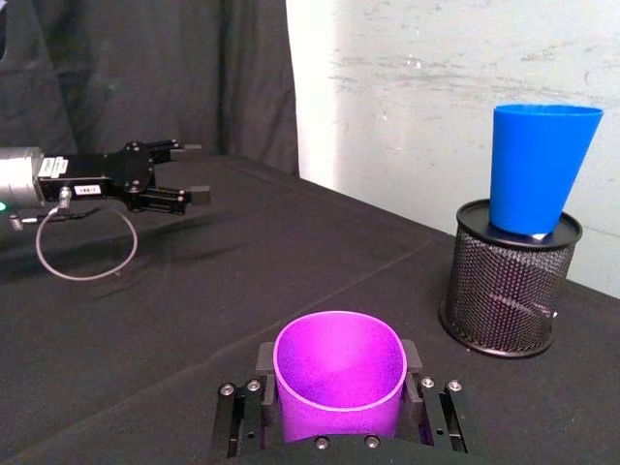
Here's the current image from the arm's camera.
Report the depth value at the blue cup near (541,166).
23.8 cm.

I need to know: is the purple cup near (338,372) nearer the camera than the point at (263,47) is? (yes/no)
Yes.

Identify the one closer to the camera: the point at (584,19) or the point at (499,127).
The point at (499,127).

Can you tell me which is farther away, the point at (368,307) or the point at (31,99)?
The point at (31,99).

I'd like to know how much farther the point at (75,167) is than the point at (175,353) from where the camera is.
5.3 cm.

